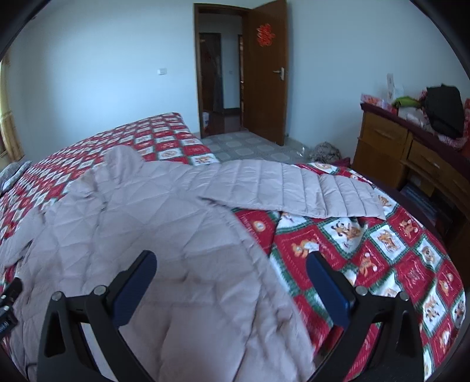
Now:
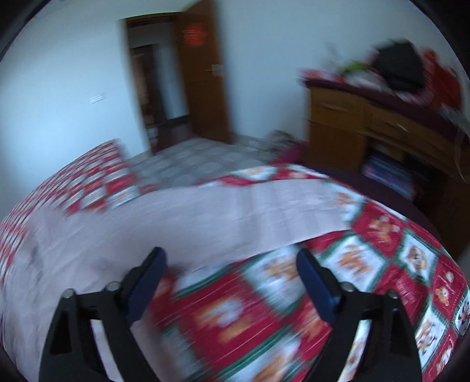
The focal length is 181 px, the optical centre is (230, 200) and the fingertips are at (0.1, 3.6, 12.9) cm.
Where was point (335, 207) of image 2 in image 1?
[378, 203]
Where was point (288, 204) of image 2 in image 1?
[348, 192]
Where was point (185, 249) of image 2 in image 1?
[281, 203]
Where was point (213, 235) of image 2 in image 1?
[299, 198]
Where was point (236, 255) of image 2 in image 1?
[316, 215]
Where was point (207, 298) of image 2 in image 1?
[298, 237]
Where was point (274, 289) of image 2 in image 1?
[340, 241]
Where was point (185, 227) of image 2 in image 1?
[279, 189]
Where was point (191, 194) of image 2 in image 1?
[280, 167]
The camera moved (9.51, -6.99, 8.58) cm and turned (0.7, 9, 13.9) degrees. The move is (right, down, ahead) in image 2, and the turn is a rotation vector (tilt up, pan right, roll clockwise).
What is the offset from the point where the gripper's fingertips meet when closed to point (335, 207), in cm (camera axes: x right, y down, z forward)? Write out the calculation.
Match in image 1: (378, 203)
Lens distortion: too large to triangulate
Estimated depth ≈ 24.4 cm
Right of the camera ≈ 16.2 cm
Down from the camera ≈ 1.2 cm
From the fingertips = (right, down, depth) - fingertips = (16.2, 1.2, 24.4) - (0.1, 3.6, 12.9) = (16.1, -2.4, 11.5) cm
Would the fingertips close on that exact spot? no
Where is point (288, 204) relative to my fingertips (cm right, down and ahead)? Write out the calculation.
Match in image 1: (348, 192)
Lens distortion: too large to triangulate
Estimated depth ≈ 25.4 cm
Right of the camera ≈ 8.6 cm
Down from the camera ≈ 0.7 cm
From the fingertips = (right, down, depth) - fingertips = (8.6, 0.7, 25.4) - (0.1, 3.6, 12.9) = (8.5, -2.9, 12.5) cm
Would the fingertips close on that exact spot? no
